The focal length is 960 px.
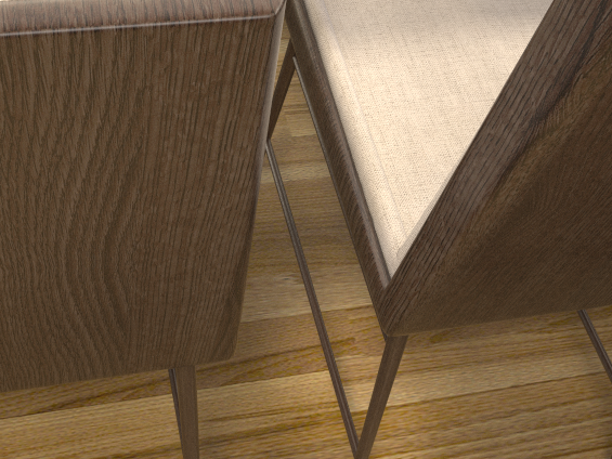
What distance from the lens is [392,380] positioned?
1.07 m

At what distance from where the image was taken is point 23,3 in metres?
0.45

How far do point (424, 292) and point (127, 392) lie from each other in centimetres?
58

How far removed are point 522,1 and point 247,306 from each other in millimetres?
582

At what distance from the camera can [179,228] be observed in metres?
0.66

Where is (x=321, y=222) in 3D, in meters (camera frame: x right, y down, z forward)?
(0.02, -0.01, 1.53)

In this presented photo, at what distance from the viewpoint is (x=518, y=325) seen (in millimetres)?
1481

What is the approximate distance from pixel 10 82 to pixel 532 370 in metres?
1.11

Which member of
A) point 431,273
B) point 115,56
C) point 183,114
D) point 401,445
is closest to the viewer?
point 115,56

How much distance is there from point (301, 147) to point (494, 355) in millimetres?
454

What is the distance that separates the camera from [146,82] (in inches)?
19.7

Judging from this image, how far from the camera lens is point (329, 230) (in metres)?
1.52

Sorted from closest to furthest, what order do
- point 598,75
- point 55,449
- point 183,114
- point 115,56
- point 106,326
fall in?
1. point 115,56
2. point 183,114
3. point 598,75
4. point 106,326
5. point 55,449

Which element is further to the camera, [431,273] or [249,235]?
[431,273]

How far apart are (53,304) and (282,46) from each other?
43.5 inches

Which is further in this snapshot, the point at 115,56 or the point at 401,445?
the point at 401,445

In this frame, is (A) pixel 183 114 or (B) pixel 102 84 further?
(A) pixel 183 114

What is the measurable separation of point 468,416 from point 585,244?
23.0 inches

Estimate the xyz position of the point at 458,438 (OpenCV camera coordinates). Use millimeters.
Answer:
(206, 282, 1362)

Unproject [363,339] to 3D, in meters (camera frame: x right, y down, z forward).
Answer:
(0.08, 0.16, 1.43)

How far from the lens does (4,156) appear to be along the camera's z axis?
532mm

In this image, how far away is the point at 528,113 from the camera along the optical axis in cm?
68

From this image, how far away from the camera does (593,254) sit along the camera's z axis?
88 cm
